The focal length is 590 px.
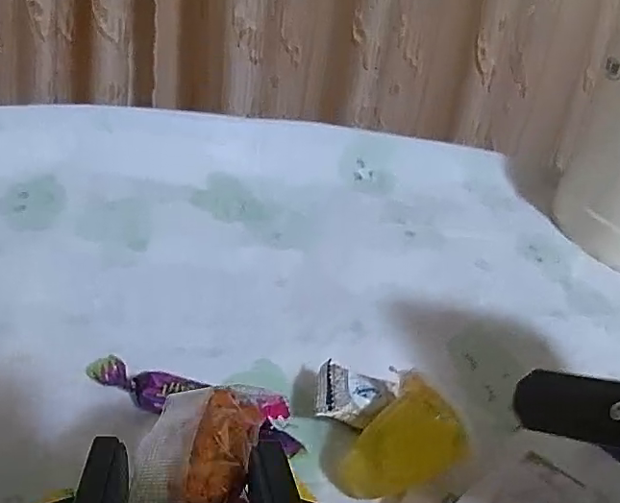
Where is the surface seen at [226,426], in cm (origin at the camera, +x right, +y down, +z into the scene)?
(-1.7, 3.8, 12.2)

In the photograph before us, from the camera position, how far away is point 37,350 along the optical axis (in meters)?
0.231

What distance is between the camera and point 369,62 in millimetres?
867

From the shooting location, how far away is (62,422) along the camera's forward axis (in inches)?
7.96

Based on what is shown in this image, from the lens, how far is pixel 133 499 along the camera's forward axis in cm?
10.6

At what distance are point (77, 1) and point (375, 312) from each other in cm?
64.4

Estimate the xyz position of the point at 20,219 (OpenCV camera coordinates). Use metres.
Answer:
(-0.166, -0.021, 0.313)

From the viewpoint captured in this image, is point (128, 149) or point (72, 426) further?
point (128, 149)

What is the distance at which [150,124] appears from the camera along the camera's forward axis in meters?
0.396

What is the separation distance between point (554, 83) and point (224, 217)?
2.946 ft

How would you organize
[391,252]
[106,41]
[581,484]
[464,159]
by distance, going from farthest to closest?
[106,41]
[464,159]
[391,252]
[581,484]

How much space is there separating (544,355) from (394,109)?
0.766 m

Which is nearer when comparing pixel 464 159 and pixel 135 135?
pixel 135 135

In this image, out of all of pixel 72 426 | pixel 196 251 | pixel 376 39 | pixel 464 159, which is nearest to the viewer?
pixel 72 426

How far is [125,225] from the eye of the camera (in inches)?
12.87

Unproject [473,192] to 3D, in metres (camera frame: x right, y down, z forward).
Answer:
(0.137, -0.050, 0.477)

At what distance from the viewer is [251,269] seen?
1.044 ft

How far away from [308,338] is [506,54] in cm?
81.7

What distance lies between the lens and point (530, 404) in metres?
0.170

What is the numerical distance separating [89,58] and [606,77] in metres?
0.643

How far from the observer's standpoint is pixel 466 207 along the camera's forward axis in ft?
1.474

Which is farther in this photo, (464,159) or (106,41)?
(106,41)
